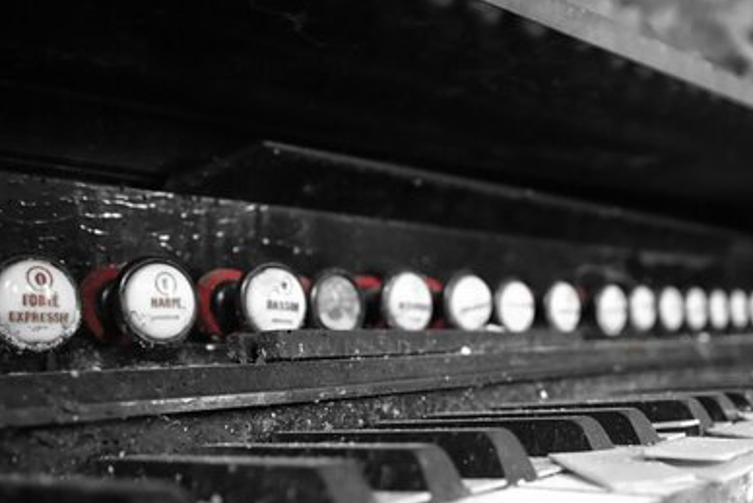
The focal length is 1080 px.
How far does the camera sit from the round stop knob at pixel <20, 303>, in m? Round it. Close to 0.26m.
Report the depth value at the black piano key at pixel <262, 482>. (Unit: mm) The depth is 200mm.
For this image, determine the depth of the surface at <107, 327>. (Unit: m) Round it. Maybe 0.29m.
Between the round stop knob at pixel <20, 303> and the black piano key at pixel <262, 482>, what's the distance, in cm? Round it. The distance is about 10cm.
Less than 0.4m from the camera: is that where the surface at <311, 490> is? yes
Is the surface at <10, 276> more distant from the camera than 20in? no
